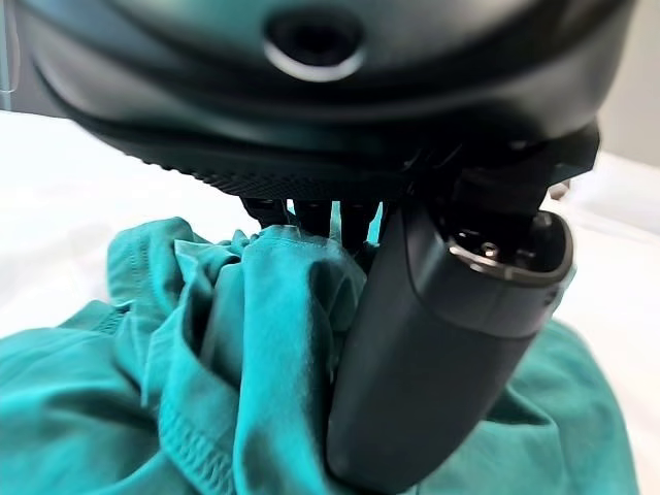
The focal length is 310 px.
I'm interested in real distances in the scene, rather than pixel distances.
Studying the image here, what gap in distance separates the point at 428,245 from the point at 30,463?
0.123 m

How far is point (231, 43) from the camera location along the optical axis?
4.0 centimetres

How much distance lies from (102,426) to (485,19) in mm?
134

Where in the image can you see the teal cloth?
(238, 352)

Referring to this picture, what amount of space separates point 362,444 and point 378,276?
40mm

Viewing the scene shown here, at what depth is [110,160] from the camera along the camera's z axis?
1.191 ft

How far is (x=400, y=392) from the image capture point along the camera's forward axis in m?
0.064

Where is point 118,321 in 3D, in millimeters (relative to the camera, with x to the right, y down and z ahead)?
(-90, 25, 125)

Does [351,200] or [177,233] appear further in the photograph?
[177,233]

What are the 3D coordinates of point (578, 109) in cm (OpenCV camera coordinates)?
(4.0, -2.5, 5.3)

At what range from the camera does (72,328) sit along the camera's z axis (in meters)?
0.122

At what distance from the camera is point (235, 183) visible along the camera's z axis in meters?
0.068

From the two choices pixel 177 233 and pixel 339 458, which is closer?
pixel 339 458

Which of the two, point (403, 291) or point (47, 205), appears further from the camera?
point (47, 205)

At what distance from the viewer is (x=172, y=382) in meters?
0.093

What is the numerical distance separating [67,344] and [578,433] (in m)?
0.198

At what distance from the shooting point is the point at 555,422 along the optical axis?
0.412ft

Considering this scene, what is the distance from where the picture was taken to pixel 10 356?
107 millimetres
